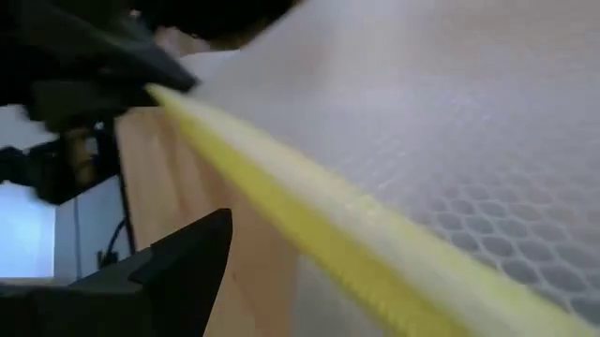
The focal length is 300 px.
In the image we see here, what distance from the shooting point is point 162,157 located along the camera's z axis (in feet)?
1.356

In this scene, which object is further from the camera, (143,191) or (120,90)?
(143,191)

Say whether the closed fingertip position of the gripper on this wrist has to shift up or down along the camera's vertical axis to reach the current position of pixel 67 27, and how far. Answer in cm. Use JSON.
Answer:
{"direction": "up", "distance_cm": 8.7}

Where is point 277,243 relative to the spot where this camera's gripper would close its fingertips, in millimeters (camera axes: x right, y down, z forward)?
(-30, 43, 143)

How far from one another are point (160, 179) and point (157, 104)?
0.267 metres

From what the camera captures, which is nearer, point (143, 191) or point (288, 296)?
point (288, 296)

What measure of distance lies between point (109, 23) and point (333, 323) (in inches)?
8.91

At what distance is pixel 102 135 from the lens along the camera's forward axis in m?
0.215

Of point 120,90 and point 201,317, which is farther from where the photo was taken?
point 120,90

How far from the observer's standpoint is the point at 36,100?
15.7 centimetres

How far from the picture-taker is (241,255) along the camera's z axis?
0.901 ft

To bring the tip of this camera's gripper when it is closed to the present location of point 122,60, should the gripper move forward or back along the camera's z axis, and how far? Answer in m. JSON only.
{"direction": "forward", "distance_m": 0.041}

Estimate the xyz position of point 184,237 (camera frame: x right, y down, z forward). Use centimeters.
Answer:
(-3.0, 1.8, 7.9)

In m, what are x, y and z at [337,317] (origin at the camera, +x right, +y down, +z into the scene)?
(0.025, 0.100, 0.205)

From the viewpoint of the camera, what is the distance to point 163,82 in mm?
154

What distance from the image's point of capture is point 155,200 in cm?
39.5

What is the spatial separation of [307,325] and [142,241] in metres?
0.270

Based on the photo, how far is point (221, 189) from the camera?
1.037ft

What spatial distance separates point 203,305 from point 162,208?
33.0cm

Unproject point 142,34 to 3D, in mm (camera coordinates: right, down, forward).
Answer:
(-88, -76, 167)

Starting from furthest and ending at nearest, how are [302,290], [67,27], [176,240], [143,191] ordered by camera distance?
[143,191] > [302,290] > [67,27] > [176,240]

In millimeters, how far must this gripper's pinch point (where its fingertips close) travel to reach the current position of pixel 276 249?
154

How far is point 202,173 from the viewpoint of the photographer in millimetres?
346

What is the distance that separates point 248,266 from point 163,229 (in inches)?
6.13

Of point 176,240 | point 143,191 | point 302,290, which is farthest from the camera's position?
point 143,191

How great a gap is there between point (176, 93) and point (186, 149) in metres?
0.241

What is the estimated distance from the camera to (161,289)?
0.202 ft
